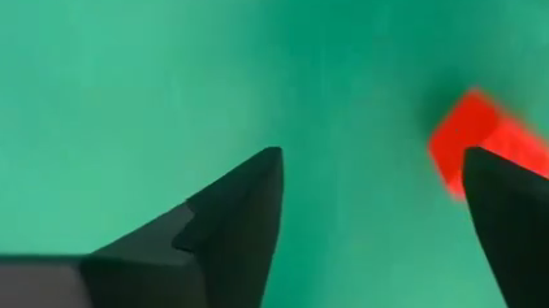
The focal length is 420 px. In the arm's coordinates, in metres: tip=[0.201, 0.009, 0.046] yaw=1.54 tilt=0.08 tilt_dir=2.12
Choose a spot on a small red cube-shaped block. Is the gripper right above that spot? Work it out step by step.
Small red cube-shaped block: at (476, 125)
Going straight down, the gripper lands at: (351, 100)
Gap right in the picture ≈ 0.046 m
Gap up in the picture ≈ -0.007 m
Picture right, in the arm's axes = (cos(yaw), sin(yaw)) = (cos(1.54), sin(1.54)) = (0.031, 1.000)
Picture up, in the arm's axes = (-sin(yaw), cos(yaw)) = (-1.000, 0.031)
Move = gap right × picture right + gap up × picture up = 0.046 × (0.031, 1.000) + (-0.007) × (-1.000, 0.031) = (0.008, 0.046) m
Target = tip + move = (0.201, 0.009) + (0.008, 0.046) = (0.209, 0.055) m
Length of the move = √(0.008² + 0.046²) = 0.047 m
Lined up (within 0.02 m)? 0.047 ≥ 0.02, so no
